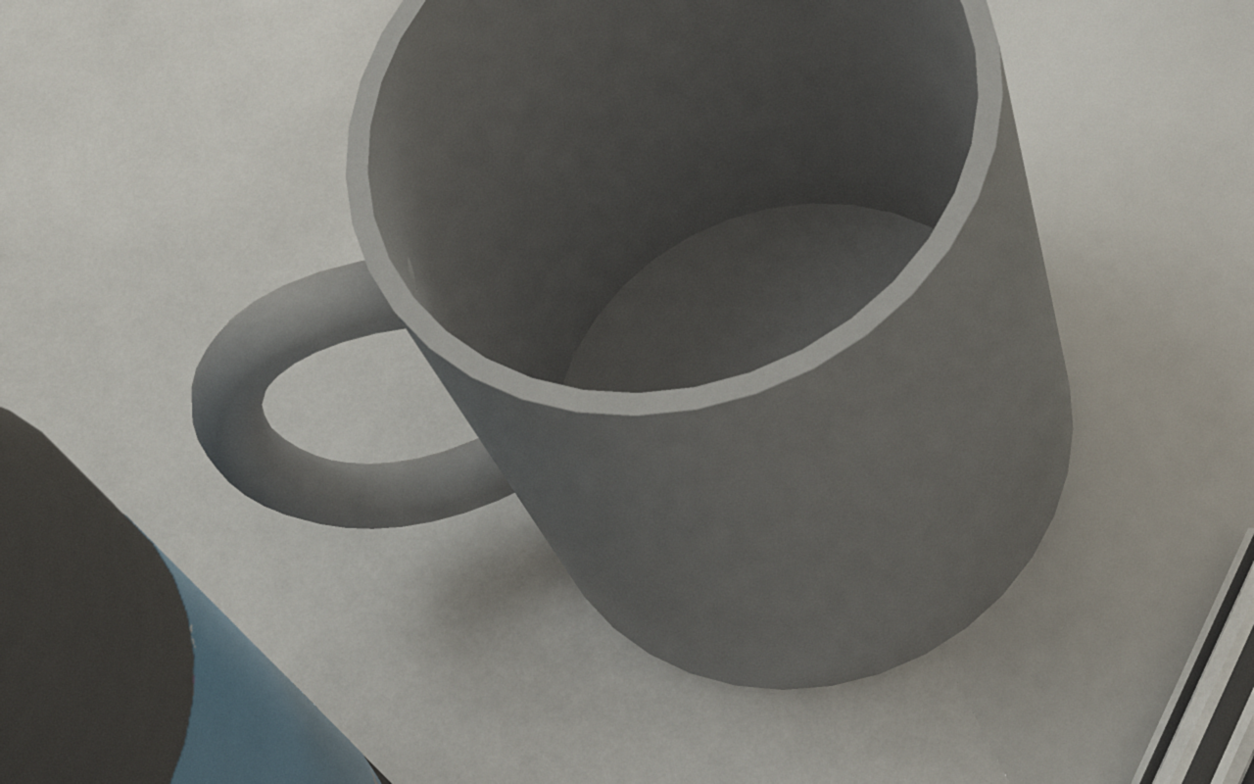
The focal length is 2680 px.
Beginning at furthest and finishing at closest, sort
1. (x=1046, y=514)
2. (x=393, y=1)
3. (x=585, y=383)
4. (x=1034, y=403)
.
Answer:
(x=393, y=1)
(x=585, y=383)
(x=1046, y=514)
(x=1034, y=403)

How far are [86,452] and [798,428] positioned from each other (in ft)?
0.550

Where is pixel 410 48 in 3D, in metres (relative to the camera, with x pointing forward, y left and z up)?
(0.359, 0.029, 0.046)

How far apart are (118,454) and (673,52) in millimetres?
124

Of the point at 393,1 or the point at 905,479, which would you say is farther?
the point at 393,1

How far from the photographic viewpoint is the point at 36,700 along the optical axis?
0.269 metres

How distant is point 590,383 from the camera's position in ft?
1.418

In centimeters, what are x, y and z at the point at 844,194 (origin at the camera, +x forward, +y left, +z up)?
(43.3, -3.5, 3.2)

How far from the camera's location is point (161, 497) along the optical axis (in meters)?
0.447

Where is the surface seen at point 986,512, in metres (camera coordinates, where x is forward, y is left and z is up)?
(0.379, -0.051, -0.017)

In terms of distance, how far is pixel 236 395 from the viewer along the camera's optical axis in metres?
0.363

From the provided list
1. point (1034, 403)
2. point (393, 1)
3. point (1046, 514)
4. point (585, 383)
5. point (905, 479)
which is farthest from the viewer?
point (393, 1)

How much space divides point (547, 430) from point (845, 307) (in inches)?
4.15

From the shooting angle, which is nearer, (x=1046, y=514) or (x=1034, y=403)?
(x=1034, y=403)

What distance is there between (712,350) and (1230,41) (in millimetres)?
99

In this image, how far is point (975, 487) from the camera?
37.1cm

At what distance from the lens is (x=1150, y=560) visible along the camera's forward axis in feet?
1.315

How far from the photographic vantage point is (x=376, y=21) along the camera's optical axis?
1.577ft

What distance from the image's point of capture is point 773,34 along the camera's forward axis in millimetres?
393

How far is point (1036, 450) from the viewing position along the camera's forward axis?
1.266 feet

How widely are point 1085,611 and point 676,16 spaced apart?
10.7 centimetres

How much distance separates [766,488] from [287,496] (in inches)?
3.25
